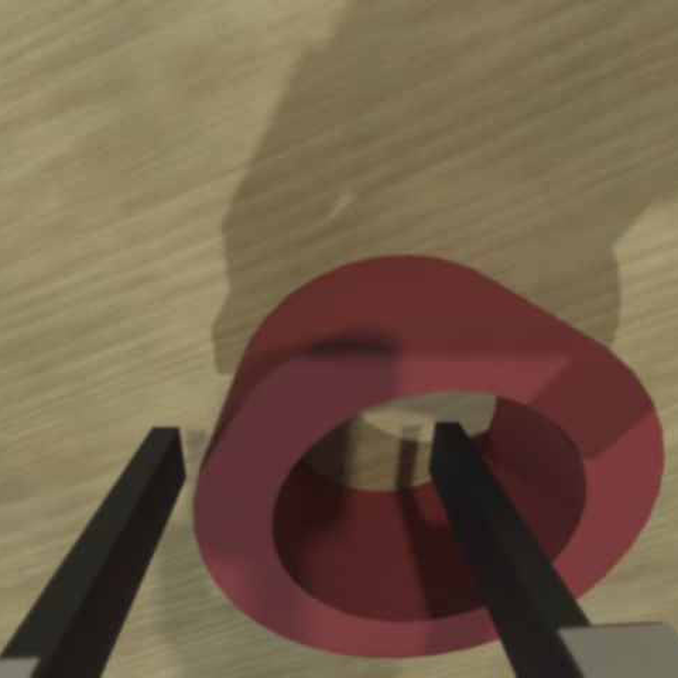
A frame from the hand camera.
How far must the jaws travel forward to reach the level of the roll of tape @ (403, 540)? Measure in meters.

0.008 m

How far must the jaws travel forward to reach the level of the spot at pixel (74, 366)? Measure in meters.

0.028 m

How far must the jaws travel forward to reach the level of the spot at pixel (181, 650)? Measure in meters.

0.035 m

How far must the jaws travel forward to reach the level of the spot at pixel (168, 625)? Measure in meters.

0.034 m

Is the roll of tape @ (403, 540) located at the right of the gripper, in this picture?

yes

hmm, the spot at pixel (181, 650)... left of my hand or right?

left

